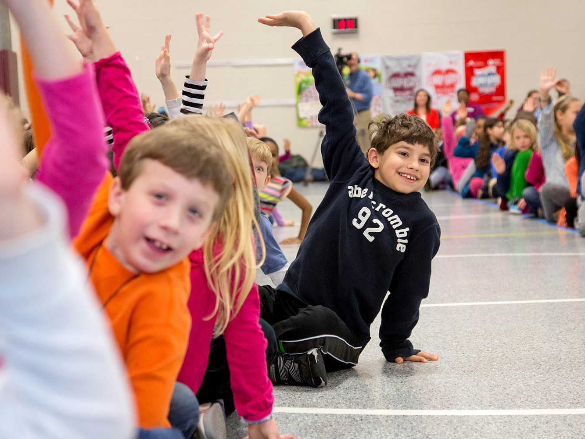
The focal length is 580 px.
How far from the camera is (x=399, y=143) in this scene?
5.26ft

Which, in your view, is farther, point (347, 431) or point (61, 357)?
point (347, 431)

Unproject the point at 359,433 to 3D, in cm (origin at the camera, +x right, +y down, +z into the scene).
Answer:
(14, 43, 117)

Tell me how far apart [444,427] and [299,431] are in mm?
299

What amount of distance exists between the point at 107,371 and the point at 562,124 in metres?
4.40

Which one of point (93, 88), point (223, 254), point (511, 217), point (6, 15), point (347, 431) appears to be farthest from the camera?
point (511, 217)

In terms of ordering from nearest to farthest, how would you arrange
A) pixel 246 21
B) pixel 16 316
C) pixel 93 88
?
pixel 16 316 → pixel 93 88 → pixel 246 21

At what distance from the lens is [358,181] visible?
5.39 ft

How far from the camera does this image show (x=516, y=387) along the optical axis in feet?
4.48

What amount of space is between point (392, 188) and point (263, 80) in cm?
698

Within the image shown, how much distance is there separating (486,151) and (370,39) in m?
3.08

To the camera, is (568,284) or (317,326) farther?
(568,284)

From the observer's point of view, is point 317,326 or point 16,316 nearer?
point 16,316

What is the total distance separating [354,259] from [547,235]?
97.7 inches

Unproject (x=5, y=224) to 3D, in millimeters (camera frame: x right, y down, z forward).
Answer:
(-166, 3, 338)

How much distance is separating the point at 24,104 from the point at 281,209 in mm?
4255

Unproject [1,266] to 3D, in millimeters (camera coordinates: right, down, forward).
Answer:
(-165, 27, 332)

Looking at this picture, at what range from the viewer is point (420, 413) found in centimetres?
125

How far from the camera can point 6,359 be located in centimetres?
36

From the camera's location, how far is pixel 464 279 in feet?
8.34

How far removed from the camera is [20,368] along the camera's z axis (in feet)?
1.16

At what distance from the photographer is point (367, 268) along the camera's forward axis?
1.55 metres

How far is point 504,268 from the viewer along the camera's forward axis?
8.91 feet
